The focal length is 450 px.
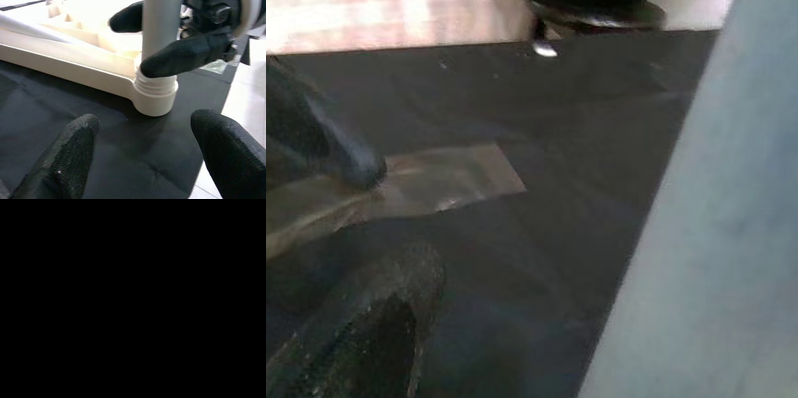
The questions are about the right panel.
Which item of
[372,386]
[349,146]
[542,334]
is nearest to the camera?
[372,386]

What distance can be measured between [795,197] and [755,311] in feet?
0.043

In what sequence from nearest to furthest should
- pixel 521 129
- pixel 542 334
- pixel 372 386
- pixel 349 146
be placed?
pixel 372 386 < pixel 349 146 < pixel 542 334 < pixel 521 129

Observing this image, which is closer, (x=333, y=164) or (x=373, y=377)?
(x=373, y=377)

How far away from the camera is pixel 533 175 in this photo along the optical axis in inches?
10.19

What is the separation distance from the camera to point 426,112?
299mm

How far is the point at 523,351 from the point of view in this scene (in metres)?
0.171

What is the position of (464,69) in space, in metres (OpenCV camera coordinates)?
(-0.053, -0.102, 0.359)

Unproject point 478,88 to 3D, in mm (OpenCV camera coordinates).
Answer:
(-40, -82, 337)

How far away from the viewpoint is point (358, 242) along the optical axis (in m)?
0.195

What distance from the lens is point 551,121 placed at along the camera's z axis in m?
0.314

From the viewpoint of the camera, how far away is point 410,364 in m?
0.076

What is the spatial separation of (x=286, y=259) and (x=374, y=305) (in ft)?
0.463

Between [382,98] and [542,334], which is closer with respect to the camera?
[542,334]

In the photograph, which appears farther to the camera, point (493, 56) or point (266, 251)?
point (493, 56)

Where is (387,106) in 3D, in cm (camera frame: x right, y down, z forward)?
(-9.4, -6.1, 29.7)

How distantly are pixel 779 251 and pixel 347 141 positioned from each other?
11.9cm

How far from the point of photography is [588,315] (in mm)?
190

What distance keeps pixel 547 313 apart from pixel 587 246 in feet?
0.159

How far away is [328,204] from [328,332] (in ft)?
0.531

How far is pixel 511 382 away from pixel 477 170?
0.416 feet

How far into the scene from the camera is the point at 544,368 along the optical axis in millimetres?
168

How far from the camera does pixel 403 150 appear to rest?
0.844 ft
